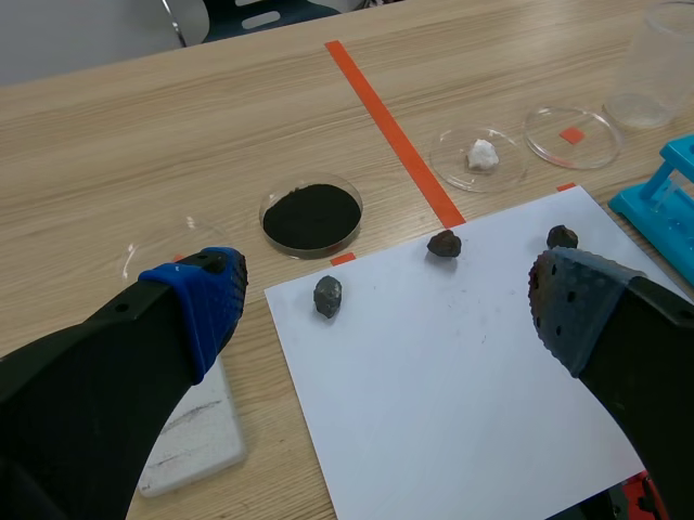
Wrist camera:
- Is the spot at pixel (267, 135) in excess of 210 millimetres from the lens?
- yes
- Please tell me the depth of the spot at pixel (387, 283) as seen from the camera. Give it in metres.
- 0.334 metres
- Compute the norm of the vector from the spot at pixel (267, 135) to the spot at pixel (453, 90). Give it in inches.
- 8.5 inches
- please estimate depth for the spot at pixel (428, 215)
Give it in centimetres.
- 37.4 centimetres
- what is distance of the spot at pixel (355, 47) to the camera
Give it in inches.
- 21.0 inches
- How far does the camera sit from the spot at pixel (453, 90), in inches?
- 18.8 inches
